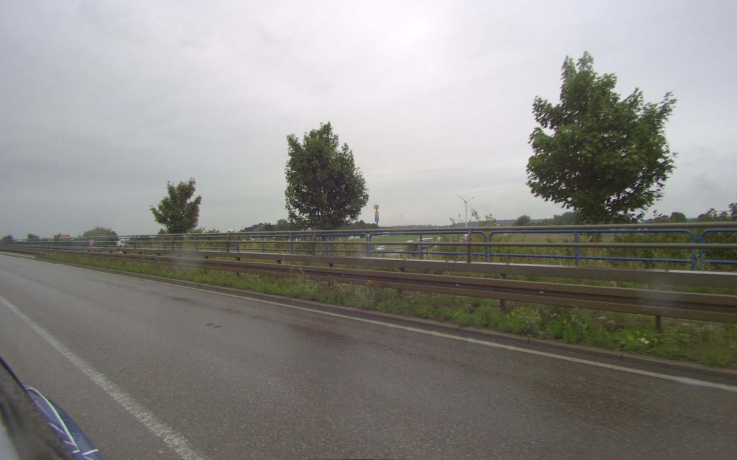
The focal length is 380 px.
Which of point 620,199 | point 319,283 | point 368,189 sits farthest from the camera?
point 368,189

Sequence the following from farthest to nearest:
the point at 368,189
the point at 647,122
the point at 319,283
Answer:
the point at 368,189, the point at 647,122, the point at 319,283

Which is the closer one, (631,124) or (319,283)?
(319,283)

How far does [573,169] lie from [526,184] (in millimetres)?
1691

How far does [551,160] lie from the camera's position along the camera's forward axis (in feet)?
34.2

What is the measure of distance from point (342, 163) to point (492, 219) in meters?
8.67

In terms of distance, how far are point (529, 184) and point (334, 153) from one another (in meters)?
9.56

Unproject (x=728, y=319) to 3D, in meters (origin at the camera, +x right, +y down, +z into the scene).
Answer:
(3.98, 0.96, 4.17)

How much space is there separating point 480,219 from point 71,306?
10430mm

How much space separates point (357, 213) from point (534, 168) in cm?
837

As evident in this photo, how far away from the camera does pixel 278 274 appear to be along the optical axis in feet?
31.0

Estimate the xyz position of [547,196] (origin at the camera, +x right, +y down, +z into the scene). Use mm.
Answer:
(5321, -891, 11053)

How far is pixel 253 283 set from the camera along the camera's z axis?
9.76m

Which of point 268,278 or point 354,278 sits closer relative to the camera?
point 354,278

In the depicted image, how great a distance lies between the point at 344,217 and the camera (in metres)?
18.9

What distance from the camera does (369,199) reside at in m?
18.7

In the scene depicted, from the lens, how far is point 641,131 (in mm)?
9770

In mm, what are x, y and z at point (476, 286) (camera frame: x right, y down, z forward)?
(1830, 899, 6157)

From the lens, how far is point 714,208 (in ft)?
29.4

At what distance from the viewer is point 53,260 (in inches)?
955

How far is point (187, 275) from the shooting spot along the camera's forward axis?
1259cm

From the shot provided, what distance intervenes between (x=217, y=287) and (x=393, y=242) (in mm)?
5297

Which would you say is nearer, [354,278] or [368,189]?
[354,278]
